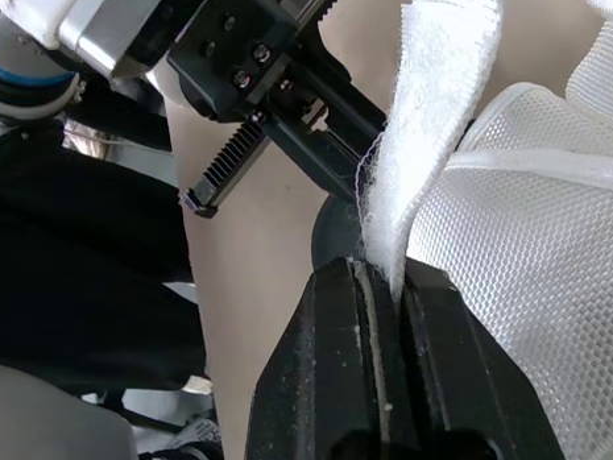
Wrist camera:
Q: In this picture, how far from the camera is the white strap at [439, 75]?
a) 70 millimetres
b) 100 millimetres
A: a
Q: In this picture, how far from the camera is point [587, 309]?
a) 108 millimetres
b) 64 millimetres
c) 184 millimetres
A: a
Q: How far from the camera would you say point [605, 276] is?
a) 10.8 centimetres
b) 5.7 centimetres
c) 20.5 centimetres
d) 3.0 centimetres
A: a
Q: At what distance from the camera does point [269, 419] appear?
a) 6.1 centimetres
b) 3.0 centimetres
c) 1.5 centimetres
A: a
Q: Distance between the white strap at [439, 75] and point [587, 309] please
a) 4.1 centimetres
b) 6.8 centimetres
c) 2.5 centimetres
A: b
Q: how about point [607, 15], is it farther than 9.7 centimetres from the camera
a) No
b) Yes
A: b
